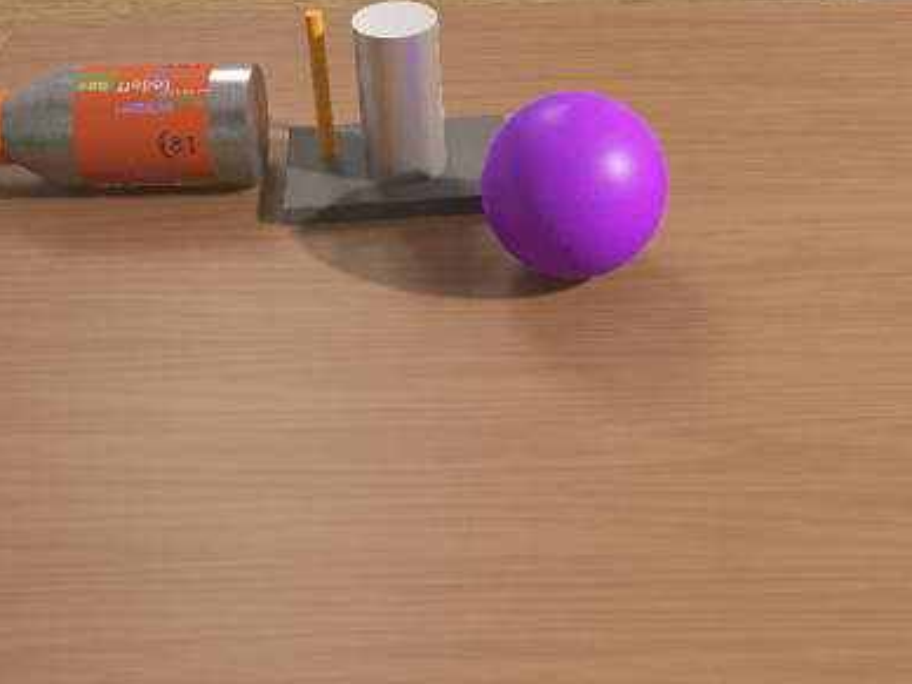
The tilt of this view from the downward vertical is 53°.
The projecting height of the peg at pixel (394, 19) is 6.4 cm.
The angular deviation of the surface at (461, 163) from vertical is 90°.
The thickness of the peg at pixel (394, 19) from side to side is 3.2 cm.
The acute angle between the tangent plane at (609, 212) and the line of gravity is 13°.
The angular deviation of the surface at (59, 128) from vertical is 28°.
